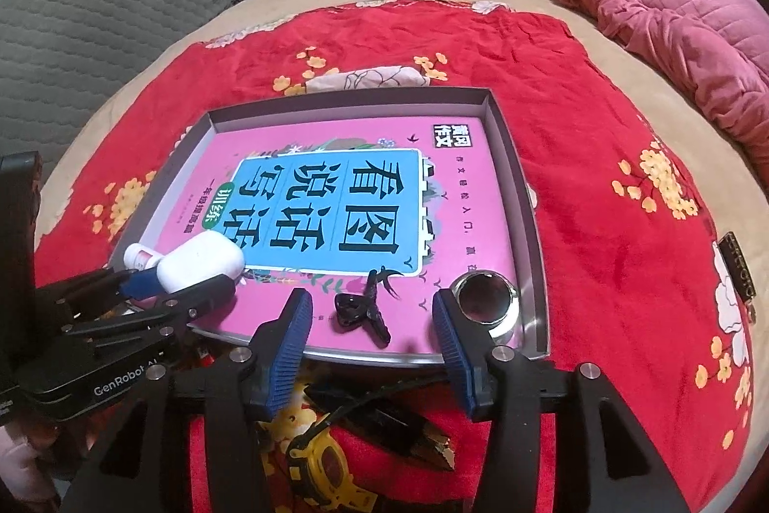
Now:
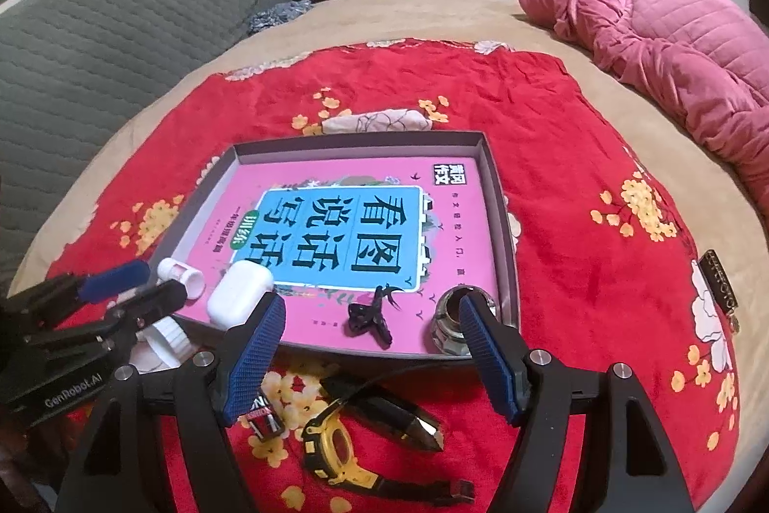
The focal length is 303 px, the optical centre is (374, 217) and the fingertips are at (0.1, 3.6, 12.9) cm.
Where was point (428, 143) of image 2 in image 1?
[426, 101]
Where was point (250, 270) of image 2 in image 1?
[212, 246]
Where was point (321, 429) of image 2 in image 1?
[307, 452]
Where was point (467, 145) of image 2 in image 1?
[471, 103]
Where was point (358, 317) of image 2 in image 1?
[348, 311]
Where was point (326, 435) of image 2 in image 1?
[313, 458]
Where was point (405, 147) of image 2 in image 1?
[400, 105]
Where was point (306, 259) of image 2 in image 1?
[286, 238]
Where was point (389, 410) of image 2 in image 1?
[390, 424]
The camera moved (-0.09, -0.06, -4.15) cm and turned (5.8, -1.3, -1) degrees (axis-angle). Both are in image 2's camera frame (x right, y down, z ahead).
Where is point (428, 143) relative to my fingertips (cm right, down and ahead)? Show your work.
Same point in image 1: (426, 101)
Lens distortion: small
With the camera's turn undone = (426, 101) rotated by (-5.8, 1.3, 1) degrees = (433, 136)
Disparity in y = 136 - 143 = -7 px, too small to triangulate
Depth by eye ≈ 31.2 cm
Right of the camera ≈ 5.8 cm
Down from the camera ≈ -7.9 cm
Offset = (right, down, depth) - fingertips = (5.8, -7.9, 31.2) - (0.1, 3.6, 12.9) = (5.7, -11.5, 18.3) cm
Between the fingers? no
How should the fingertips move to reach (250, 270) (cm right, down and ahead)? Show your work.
Same point in image 1: (212, 246)
Lens distortion: too large to triangulate
Depth by eye ≈ 22.0 cm
Right of the camera ≈ -9.6 cm
Down from the camera ≈ 4.1 cm
Offset = (right, down, depth) - fingertips = (-9.6, 4.1, 22.0) - (0.1, 3.6, 12.9) = (-9.7, 0.5, 9.1) cm
Between the fingers? no
